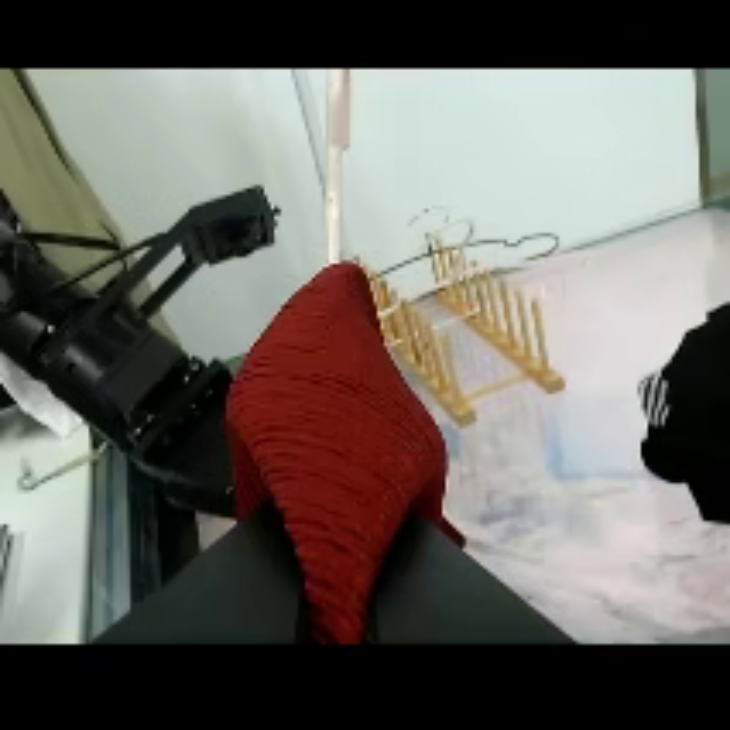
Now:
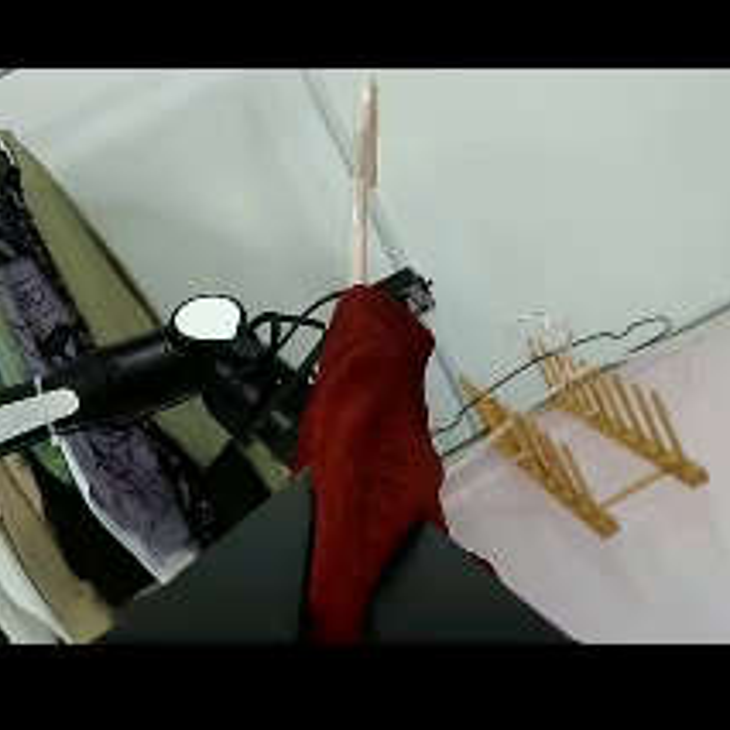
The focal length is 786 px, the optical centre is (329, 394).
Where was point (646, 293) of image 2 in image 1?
[545, 207]
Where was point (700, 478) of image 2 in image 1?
[557, 385]
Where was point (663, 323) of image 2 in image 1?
[552, 240]
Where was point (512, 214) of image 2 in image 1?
[437, 99]
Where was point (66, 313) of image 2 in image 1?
out of view
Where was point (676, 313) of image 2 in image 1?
[566, 233]
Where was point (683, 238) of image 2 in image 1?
[591, 160]
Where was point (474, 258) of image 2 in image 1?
[391, 138]
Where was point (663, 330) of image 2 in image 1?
[552, 246]
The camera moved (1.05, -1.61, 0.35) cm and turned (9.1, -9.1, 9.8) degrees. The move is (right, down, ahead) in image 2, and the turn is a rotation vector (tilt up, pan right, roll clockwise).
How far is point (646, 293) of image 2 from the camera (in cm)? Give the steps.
In image 1: (545, 207)
Lens distortion: small
Corrected for the turn = (545, 207) rotated by (-9.1, 9.1, -9.8) degrees = (651, 283)
Disparity in y = 283 - 293 = -10 px
Pixels from centre = 283 - 394 = -111 px
Depth = (focal length × move down - pixels from centre × move ahead) / disparity = (786 × (-1.61) - (-111) × 0.35) / (-10) = (-1265.46 - (-38.85)) / (-10) = -1226.61 / (-10) = 122.7 cm
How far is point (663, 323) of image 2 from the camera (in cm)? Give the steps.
In image 1: (552, 240)
Lens distortion: small
Corrected for the turn = (552, 240) rotated by (-9.1, 9.1, -9.8) degrees = (667, 314)
Disparity in y = 314 - 323 = -9 px, too small to triangulate
Estimated depth ≈ 126.5 cm
